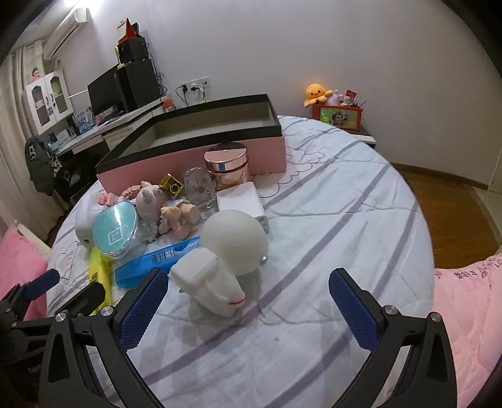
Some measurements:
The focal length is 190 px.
Suppose the rose-gold jar slid a tiny bit left within the picture. Would its on-screen distance from the plush doll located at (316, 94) grow? -> Yes.
If a point cloud filter discards everything nearer than a cutoff distance, which of the plush doll or the rose-gold jar could survive while the other is cut? -> The plush doll.
In the camera image, which way should you not move to go from the plush doll toward the rose-gold jar, right or left? -> Right.
If depth is the z coordinate along the optical axis, pointing away from the lens, is the depth of the rose-gold jar higher than that of the plush doll? -> No.
Taking image rows numbered from the top, is the row of the rose-gold jar minus the row of the plush doll positive or negative? -> Positive.
